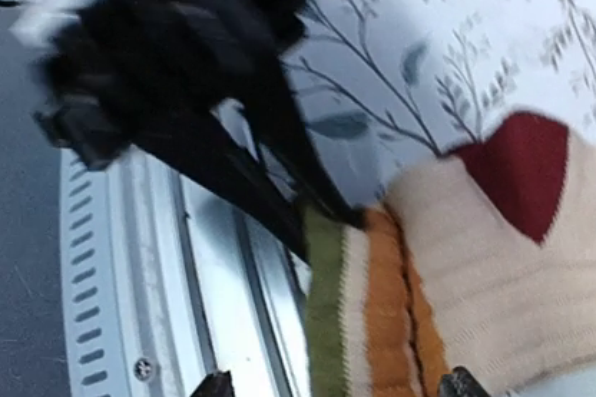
left or right the sock @ [536, 252]: Right
tool tip to the sock @ [536, 252] along axis: 5.5 centimetres
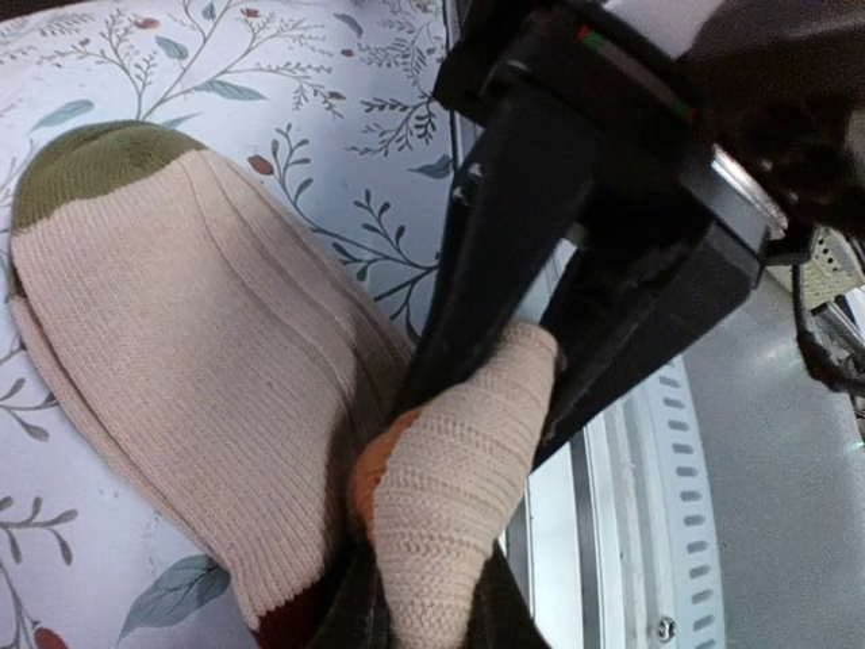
left or right the sock @ [196, 334]: Left
tool tip to the sock @ [196, 334] along axis: 2.8 centimetres
